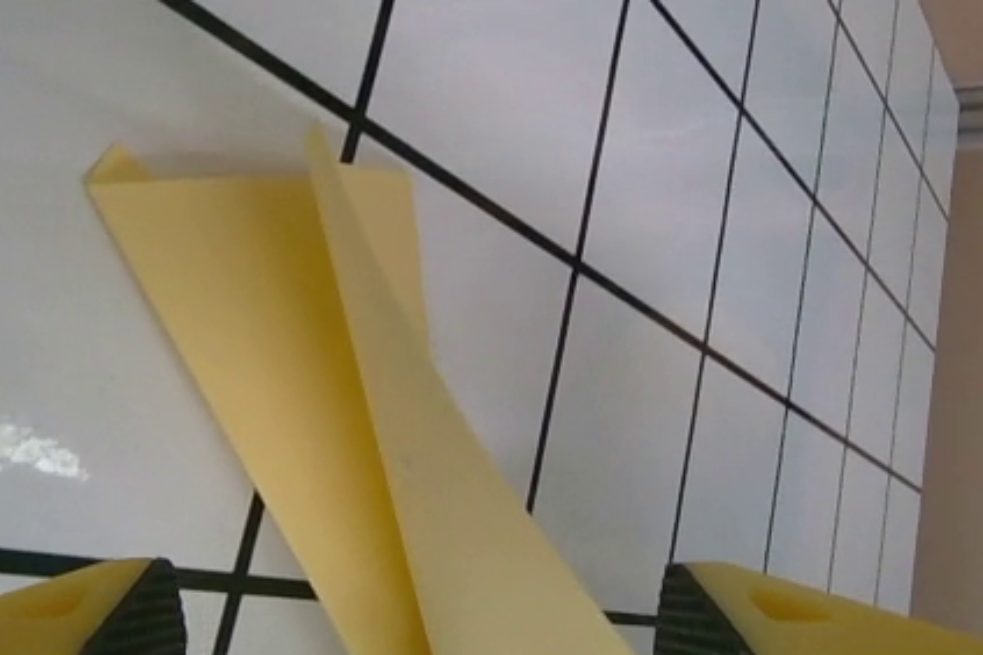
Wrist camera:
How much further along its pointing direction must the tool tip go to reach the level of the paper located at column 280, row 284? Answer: approx. 0.093 m
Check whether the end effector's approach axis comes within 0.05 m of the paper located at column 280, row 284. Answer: yes
